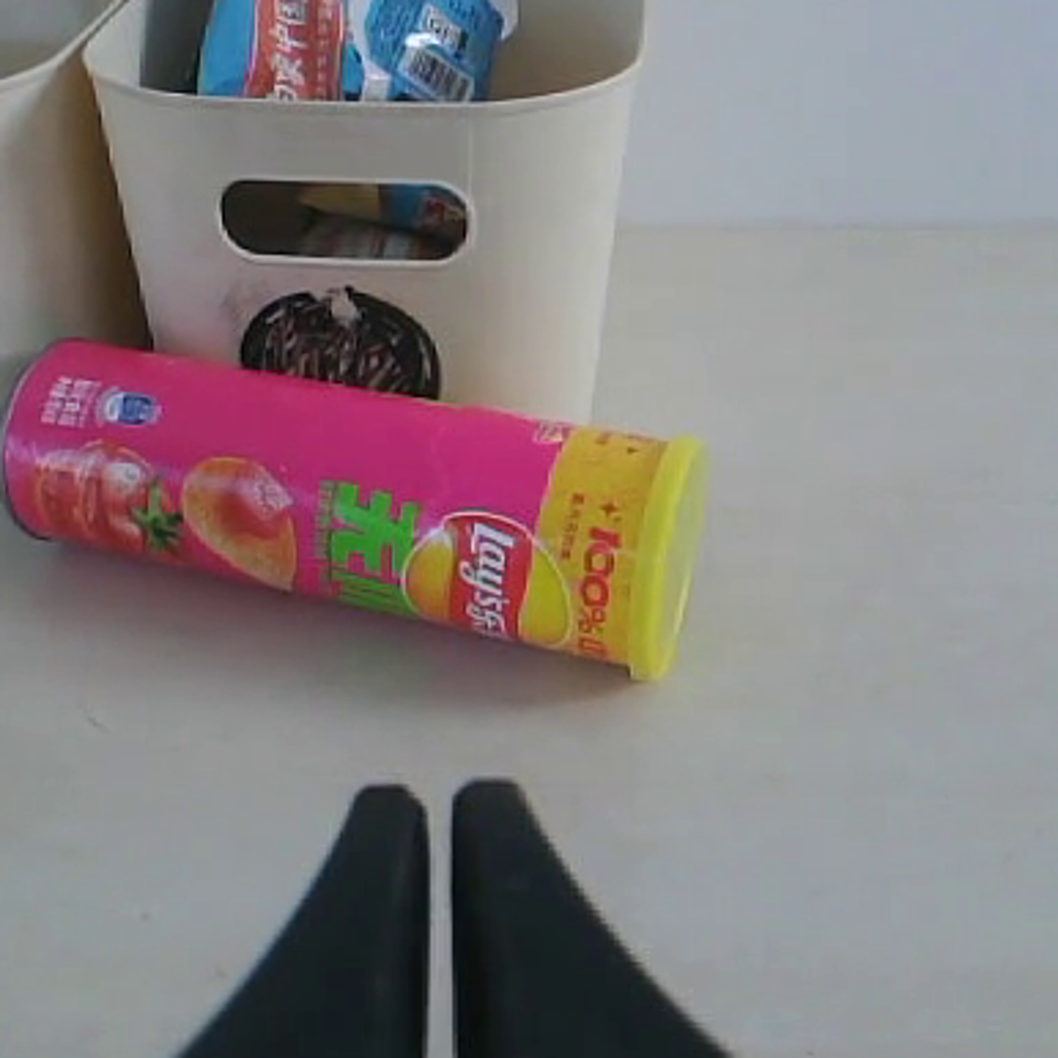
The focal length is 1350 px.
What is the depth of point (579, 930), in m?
0.09
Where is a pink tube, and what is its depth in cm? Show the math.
Pixel: (346, 502)
Edge pixels: (0, 452), (696, 564)
Size in the image = sqrt((696 - 0)**2 + (564 - 452)**2) = 705 px
Physical size ~ 21.4 cm
Distance = focal length * physical size / size in the image = 1350 * 21.4 / 705 = 41.0 cm
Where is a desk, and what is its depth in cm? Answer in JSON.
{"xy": [1001, 741], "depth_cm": 37.8}
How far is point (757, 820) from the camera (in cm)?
35.4
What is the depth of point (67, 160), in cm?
43.6
